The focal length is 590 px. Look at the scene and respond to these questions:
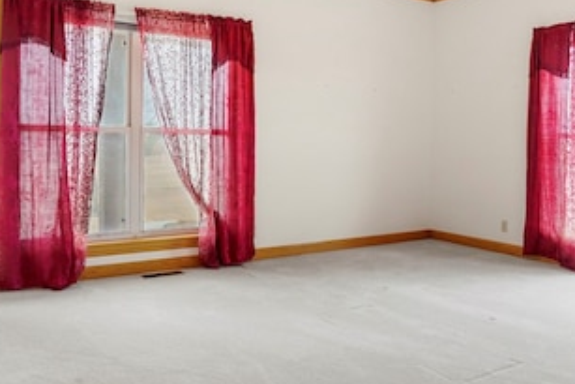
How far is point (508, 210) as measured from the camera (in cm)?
555

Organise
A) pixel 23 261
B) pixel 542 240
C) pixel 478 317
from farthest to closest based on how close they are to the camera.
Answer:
pixel 542 240 > pixel 23 261 > pixel 478 317

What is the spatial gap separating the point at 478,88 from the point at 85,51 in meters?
3.69

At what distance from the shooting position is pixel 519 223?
5.46m

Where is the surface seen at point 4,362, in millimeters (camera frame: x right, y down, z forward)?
(-1351, 811, 3024)

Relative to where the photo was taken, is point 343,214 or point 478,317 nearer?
point 478,317

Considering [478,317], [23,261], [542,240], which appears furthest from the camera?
[542,240]

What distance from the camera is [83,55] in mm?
4423

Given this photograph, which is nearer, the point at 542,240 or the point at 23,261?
the point at 23,261

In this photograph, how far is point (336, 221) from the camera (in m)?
5.87

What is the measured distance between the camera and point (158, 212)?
5.04m

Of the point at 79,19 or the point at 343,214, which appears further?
the point at 343,214

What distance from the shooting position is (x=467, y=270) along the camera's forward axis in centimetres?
492

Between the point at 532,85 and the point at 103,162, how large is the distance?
147 inches

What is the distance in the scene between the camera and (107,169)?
482 centimetres

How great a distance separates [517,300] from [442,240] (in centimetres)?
230

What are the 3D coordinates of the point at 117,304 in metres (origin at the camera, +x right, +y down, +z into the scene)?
(-1.10, 0.72, 4.01)

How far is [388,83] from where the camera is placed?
20.0 feet

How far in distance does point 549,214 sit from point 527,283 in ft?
3.06

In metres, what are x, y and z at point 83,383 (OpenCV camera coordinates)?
(-0.90, 0.84, 2.77)

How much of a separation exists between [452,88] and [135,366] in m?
4.45

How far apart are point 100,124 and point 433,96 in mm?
3532

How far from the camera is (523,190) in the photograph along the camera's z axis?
5.38 m
